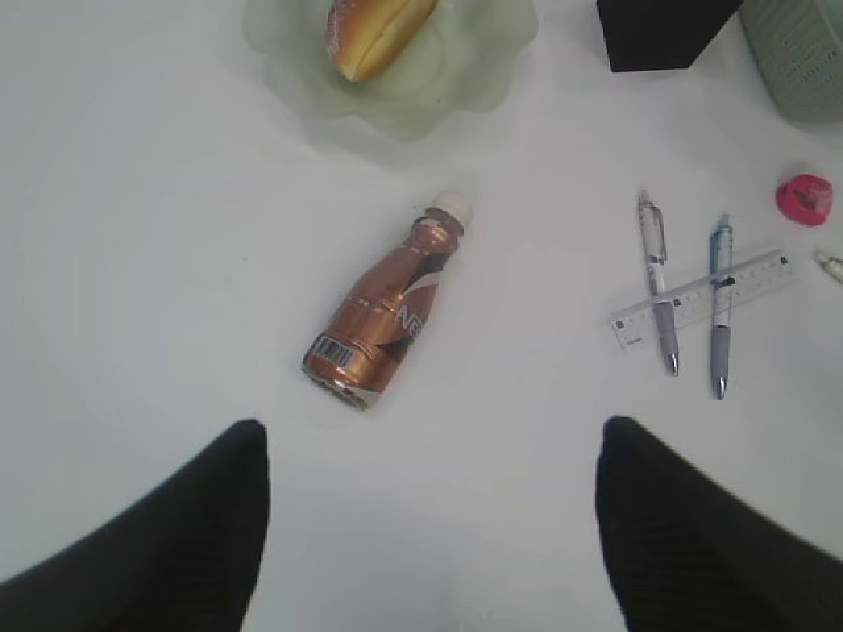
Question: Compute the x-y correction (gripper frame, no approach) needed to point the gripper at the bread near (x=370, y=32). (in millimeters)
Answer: left: 43 mm, then up: 81 mm

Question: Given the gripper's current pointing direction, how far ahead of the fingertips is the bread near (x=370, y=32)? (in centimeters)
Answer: about 41.2 cm

